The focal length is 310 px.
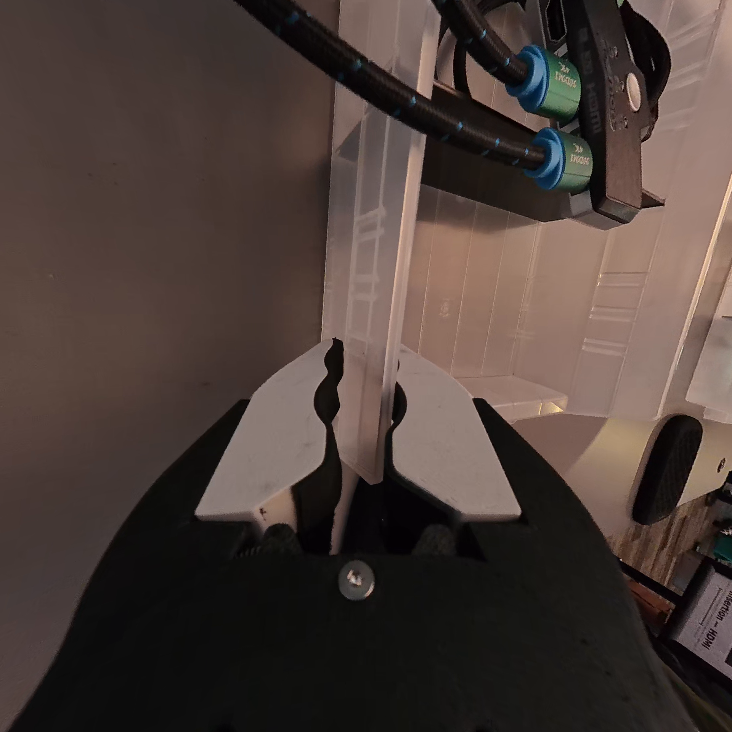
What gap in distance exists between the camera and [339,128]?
0.154 m

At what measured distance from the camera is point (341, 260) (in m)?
0.154

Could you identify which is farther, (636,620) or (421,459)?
(421,459)

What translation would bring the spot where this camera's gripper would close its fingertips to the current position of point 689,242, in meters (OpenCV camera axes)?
(0.218, -0.074, 0.063)

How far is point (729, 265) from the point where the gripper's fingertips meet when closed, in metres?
0.624

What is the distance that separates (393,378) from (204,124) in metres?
0.144

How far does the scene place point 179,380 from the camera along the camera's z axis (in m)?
0.160

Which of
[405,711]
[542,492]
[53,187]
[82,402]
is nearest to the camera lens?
[405,711]

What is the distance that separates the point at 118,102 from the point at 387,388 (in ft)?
0.523

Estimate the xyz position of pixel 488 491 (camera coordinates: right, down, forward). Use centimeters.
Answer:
(2.7, 2.8, 6.7)

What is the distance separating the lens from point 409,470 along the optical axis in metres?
0.072

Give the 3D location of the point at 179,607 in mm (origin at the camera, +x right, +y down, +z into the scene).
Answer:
(-28, 37, 47)

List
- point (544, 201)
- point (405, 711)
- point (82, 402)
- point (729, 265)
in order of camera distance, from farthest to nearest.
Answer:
point (729, 265), point (544, 201), point (82, 402), point (405, 711)

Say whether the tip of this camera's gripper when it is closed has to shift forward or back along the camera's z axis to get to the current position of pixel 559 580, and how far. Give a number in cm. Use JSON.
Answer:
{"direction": "back", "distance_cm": 9.1}

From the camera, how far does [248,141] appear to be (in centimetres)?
14.9

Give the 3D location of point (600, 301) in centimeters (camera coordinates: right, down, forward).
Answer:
(19.3, -5.3, 25.2)

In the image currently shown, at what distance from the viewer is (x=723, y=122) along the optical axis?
0.638ft

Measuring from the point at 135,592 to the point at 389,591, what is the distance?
0.043 m

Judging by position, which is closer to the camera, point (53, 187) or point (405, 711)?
point (405, 711)

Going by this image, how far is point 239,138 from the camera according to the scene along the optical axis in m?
0.147

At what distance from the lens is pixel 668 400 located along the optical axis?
459 millimetres

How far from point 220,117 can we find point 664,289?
295 millimetres

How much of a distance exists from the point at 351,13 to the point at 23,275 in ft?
0.600

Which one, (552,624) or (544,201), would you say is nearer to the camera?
(552,624)

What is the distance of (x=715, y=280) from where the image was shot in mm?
436

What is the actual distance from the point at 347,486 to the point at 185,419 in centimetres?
12.0

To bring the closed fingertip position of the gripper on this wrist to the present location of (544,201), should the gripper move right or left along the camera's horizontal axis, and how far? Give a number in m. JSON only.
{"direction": "right", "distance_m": 0.115}
